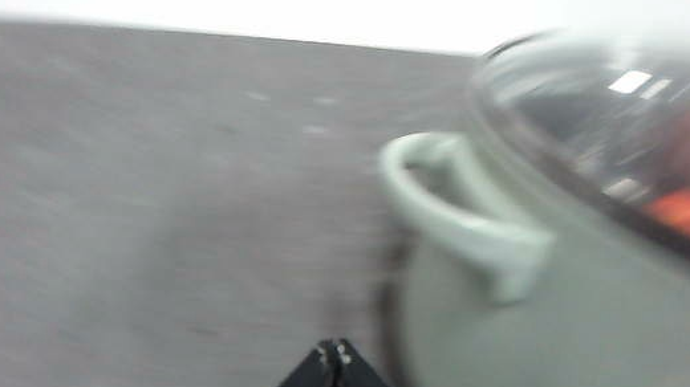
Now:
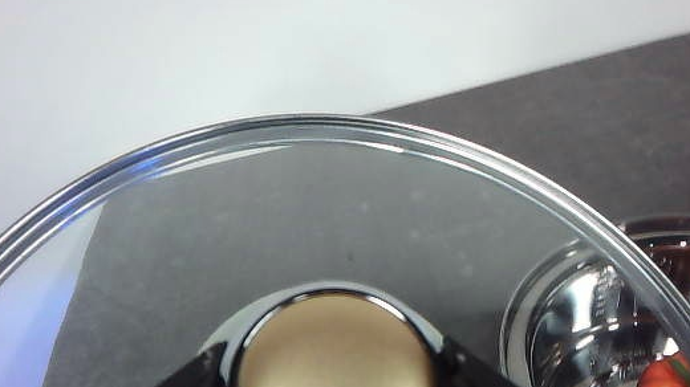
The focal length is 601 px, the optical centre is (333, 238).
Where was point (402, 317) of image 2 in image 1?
moved
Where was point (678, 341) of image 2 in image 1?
moved
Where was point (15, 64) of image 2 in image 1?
out of view
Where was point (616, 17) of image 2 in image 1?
[552, 4]
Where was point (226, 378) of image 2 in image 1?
on the gripper
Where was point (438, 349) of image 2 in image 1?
on the gripper
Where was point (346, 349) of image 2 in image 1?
moved
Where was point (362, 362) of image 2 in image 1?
moved
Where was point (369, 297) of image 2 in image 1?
moved
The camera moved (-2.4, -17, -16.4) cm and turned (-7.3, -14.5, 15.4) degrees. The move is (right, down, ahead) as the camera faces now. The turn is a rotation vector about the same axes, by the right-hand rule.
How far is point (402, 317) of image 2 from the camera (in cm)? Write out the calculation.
Match in image 1: it moved, so can't triangulate
Estimated depth: about 11.2 cm
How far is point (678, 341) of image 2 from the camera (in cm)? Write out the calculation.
Match in image 1: it moved, so can't triangulate
Estimated depth: about 16.7 cm
